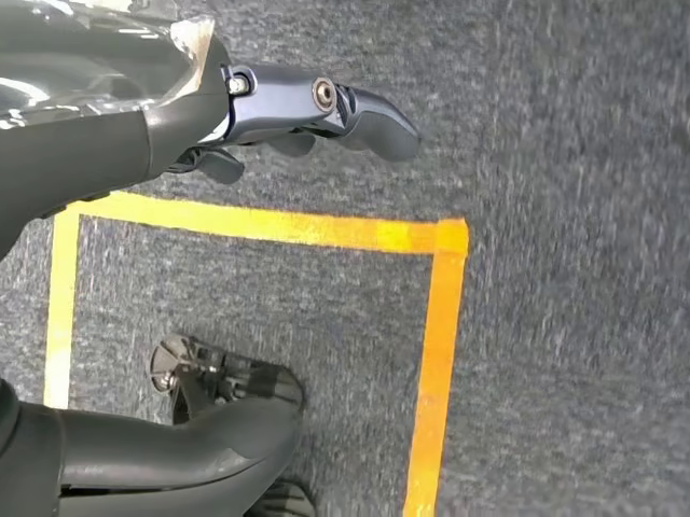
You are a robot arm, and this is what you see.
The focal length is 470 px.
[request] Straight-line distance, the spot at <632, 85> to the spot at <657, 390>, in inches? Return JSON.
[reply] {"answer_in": 17.5}
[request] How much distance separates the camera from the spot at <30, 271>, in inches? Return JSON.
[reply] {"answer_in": 27.6}
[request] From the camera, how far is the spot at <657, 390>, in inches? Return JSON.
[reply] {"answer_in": 28.3}
